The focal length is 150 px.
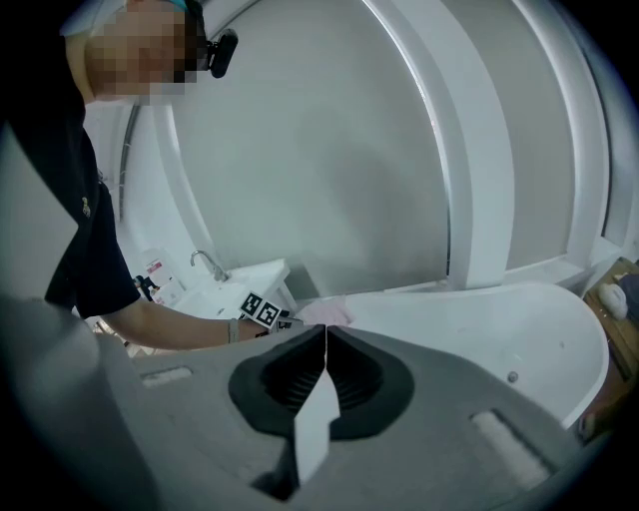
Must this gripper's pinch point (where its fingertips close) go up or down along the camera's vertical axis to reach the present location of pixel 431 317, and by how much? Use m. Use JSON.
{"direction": "down", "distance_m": 0.248}

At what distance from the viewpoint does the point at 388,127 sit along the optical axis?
49.1cm

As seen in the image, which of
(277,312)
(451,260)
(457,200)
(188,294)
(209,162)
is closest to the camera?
(277,312)

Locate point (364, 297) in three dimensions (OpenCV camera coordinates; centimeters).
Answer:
(18.6, 20.9, 63.7)

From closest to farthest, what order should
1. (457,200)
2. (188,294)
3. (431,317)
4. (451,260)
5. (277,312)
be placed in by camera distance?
1. (277,312)
2. (457,200)
3. (431,317)
4. (451,260)
5. (188,294)

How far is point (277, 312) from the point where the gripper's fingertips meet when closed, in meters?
0.33

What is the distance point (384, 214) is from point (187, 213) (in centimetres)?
140.0

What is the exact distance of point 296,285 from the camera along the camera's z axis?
40.27 inches

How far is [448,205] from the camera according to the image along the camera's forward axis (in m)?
0.55

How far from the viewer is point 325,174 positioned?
65.3cm

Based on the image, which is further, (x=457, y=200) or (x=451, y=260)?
(x=451, y=260)

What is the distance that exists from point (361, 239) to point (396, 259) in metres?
0.22

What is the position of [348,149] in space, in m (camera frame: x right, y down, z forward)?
(0.113, -0.440, 0.577)

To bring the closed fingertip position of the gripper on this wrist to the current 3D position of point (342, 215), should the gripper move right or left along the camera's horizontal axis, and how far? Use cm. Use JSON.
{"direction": "right", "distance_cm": 10.5}

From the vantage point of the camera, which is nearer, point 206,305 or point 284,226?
point 284,226

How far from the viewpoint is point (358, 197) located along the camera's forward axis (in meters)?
0.66

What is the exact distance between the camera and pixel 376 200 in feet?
2.11

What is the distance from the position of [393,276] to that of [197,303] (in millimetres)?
1379

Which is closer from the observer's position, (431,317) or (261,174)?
(431,317)

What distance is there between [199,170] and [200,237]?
1.711 feet

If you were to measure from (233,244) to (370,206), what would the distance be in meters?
0.98

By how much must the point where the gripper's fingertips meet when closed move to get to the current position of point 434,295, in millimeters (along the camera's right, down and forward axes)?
(473, 135, 425)

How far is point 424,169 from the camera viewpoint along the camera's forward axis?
0.52 m

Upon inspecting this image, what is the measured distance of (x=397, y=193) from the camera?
1.976 feet

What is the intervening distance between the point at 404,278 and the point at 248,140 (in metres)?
1.16

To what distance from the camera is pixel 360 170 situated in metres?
0.60

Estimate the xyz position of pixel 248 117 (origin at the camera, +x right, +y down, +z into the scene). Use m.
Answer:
(-0.404, -0.724, 0.608)
